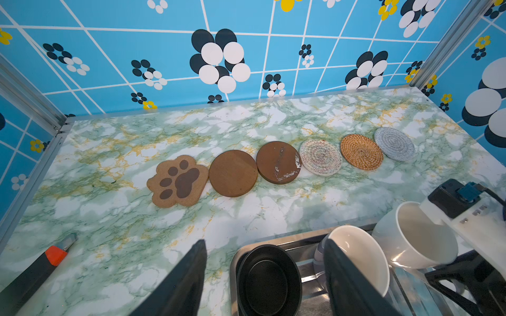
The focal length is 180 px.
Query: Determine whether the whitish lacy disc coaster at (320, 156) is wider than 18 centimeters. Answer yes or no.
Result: no
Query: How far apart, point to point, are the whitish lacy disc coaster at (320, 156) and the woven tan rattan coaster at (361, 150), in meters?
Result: 0.114 meters
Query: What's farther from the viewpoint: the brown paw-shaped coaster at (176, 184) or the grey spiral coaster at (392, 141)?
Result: the grey spiral coaster
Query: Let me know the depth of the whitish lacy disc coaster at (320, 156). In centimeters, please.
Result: 44.4 centimeters
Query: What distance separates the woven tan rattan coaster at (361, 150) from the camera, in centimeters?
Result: 46.3 centimeters
